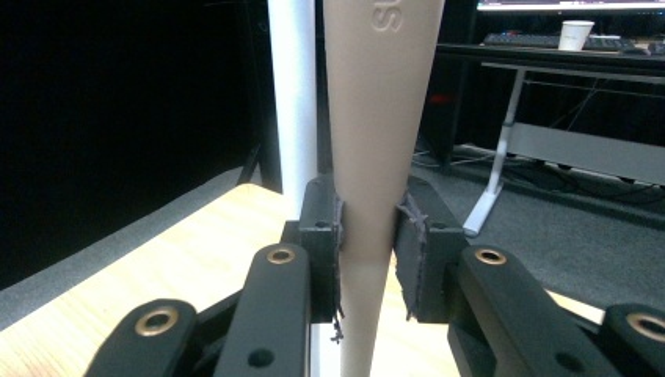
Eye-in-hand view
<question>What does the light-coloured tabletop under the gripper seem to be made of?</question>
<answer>It seems to be made of pale wood or a wood-look board.</answer>
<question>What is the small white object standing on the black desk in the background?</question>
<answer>A cup</answer>
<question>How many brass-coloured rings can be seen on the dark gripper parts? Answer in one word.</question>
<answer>Four</answer>
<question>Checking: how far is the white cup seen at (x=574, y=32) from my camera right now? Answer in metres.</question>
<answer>0.94</answer>
